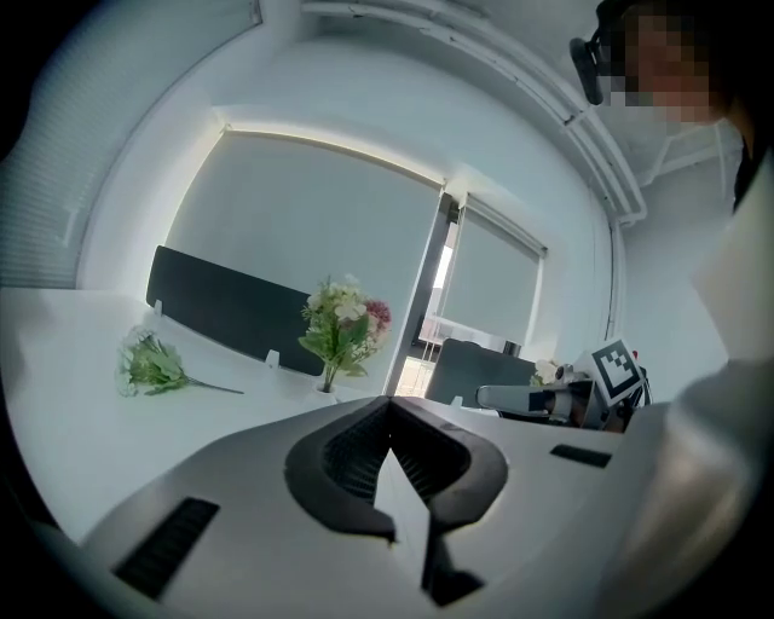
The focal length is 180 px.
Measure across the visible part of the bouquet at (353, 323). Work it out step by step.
Actual size ~ 15.4 cm
Edge pixels: (304, 346), (387, 308)
Apparent size = sqrt((387 - 304)**2 + (346 - 308)**2) = 91 px
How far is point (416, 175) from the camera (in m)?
0.760
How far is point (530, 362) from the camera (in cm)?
64.8
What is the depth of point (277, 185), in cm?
63.5
